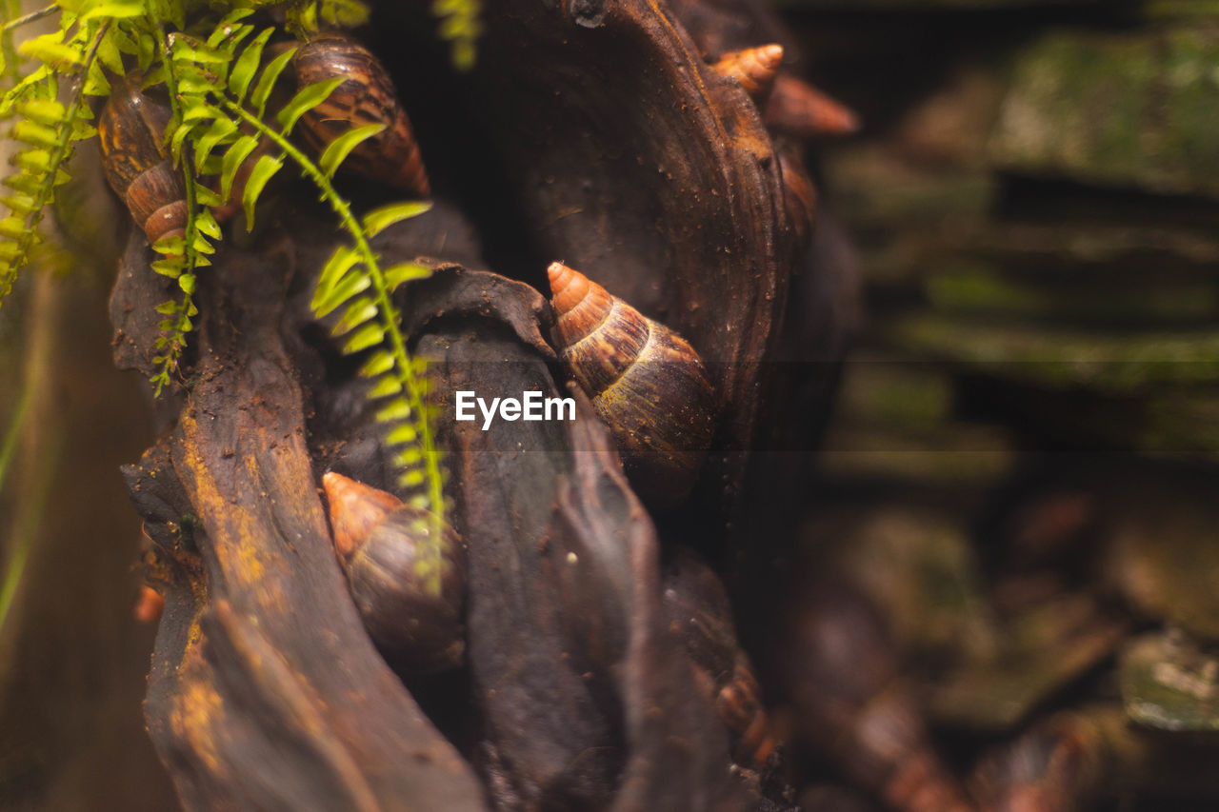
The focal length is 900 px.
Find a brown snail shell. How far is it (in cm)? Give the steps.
Pixel: (635, 385)
Edges: (557, 263), (693, 482)
Size in the image = √((693 - 557)² + (482 - 263)²) = 258 px
Actual size ≈ 7.0 cm
Depth = focal length × actual size / size in the image = 900 × 7.0 / 258 = 24.4 cm
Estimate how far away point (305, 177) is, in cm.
26.0
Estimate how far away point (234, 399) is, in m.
0.249
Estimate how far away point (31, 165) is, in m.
0.236
